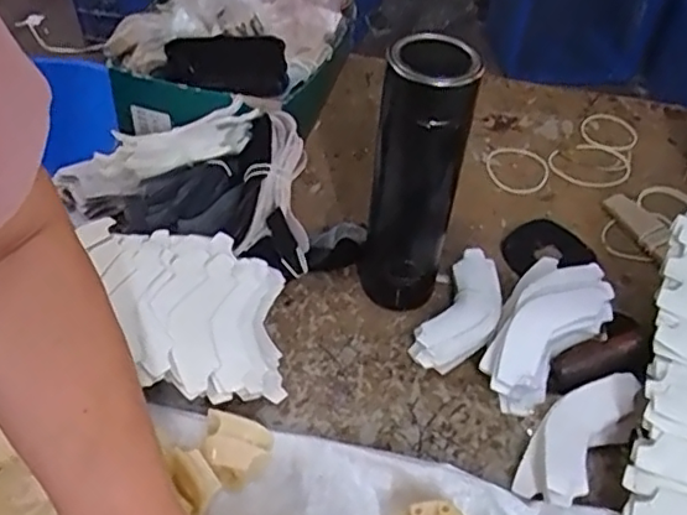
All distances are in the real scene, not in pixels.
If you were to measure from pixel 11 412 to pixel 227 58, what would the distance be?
0.40 m

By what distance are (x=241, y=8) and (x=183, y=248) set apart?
0.801 ft

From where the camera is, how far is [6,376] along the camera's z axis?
1.056 ft

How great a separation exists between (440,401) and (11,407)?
30.9cm

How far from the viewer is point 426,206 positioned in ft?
1.80

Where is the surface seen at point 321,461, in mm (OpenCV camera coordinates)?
(-15, 139, 476)

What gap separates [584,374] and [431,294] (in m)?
0.15

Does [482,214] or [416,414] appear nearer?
[416,414]

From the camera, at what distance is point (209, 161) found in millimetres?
614

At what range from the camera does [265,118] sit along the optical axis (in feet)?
2.04

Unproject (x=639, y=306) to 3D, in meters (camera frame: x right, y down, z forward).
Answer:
(0.255, 0.042, 0.588)

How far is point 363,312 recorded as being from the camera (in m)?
0.59

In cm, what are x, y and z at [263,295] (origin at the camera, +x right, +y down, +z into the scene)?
(-6.4, 3.0, 55.6)

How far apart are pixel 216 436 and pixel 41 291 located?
0.569 ft

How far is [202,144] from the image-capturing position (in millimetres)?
610

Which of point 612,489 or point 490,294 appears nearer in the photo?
point 612,489

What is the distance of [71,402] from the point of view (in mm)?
323

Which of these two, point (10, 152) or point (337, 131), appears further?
point (337, 131)

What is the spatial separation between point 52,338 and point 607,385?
38.6cm

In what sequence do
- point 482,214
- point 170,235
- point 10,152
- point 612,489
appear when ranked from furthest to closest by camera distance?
point 482,214
point 170,235
point 612,489
point 10,152

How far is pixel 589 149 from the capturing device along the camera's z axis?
74.9 cm

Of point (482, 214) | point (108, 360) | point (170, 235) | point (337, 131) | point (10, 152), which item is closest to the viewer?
point (10, 152)

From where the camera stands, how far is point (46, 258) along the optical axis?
32.9 centimetres
